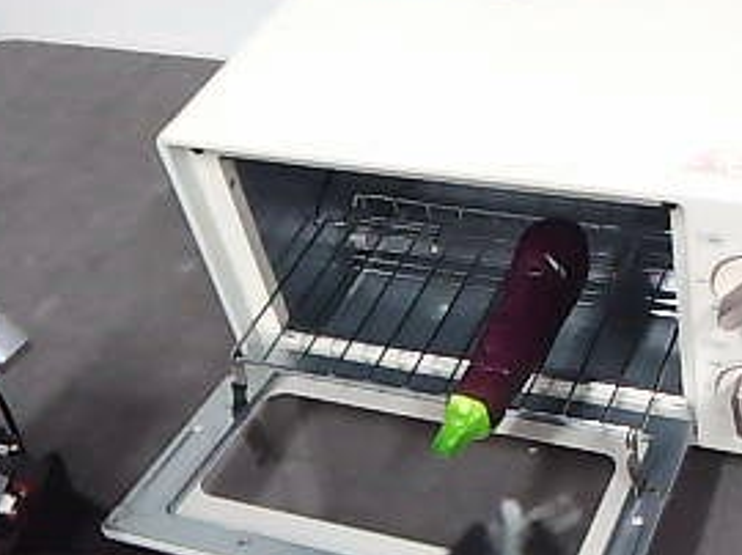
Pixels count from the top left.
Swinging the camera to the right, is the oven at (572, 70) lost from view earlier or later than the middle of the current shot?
later
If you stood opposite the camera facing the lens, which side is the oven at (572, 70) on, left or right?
left
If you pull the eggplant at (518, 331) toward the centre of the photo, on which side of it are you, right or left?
left
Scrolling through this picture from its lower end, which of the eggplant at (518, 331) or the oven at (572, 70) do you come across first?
the eggplant
